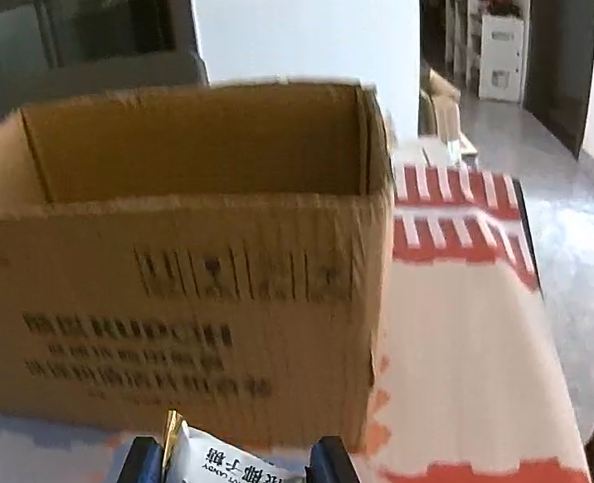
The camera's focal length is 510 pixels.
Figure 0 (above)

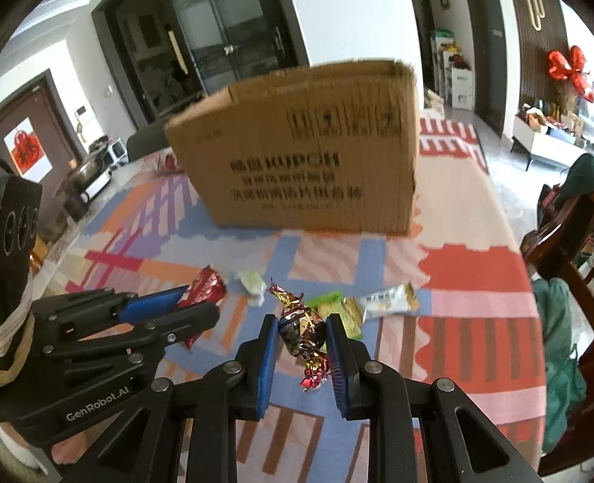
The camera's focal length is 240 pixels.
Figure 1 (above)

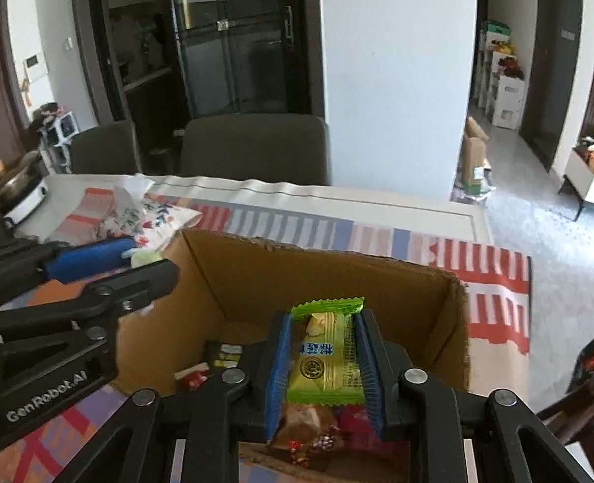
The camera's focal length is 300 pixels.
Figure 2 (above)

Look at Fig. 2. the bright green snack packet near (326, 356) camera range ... 0.106m
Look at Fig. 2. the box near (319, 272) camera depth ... 0.227m
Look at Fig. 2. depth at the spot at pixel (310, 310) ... 0.122m
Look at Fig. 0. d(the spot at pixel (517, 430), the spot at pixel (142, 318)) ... 0.209m
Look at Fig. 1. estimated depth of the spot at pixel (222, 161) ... 0.213m
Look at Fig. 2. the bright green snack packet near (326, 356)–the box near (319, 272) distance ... 0.122m
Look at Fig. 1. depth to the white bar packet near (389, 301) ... 0.170m
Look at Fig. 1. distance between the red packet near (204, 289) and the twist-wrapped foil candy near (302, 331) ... 0.064m
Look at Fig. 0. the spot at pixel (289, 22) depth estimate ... 1.266m
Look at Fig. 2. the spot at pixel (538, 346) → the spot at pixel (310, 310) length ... 1.319m
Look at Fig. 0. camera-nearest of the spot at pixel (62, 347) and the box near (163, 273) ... the box near (163, 273)
